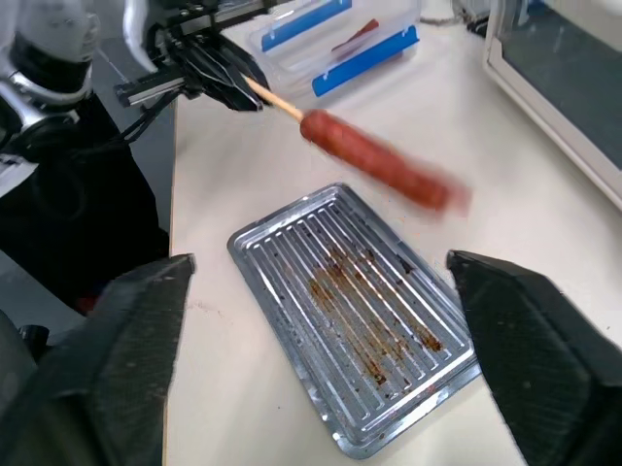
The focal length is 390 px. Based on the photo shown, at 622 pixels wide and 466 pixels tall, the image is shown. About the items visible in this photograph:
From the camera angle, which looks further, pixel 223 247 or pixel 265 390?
pixel 223 247

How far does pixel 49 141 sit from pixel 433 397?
396 mm

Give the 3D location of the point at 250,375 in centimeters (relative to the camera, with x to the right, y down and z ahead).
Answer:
(-4.3, 11.4, 30.3)

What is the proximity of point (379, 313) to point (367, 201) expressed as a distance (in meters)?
0.120

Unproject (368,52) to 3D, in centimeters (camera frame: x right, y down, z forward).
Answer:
(7.6, -21.2, 45.6)

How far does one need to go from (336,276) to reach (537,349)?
0.268 metres

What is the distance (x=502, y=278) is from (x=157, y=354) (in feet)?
0.232

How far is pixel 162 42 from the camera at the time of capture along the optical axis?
27.4 cm

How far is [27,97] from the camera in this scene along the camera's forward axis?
1.078 feet

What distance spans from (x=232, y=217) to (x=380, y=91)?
0.245 meters

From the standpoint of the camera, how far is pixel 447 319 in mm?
291

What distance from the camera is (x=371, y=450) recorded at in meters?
0.248

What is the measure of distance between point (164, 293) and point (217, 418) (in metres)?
0.247

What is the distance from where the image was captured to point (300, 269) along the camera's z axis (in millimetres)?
345

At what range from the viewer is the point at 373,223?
35.6cm

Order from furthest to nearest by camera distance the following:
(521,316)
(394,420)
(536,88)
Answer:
(536,88) → (394,420) → (521,316)

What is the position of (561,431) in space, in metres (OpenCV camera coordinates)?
(0.041, 0.032, 0.061)

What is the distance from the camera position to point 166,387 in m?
0.080

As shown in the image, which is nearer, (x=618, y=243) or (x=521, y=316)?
(x=521, y=316)

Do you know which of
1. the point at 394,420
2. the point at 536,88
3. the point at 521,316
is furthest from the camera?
the point at 536,88

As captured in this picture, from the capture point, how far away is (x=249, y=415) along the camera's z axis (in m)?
0.285

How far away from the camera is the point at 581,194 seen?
13.17 inches

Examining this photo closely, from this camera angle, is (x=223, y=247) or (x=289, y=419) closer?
(x=289, y=419)
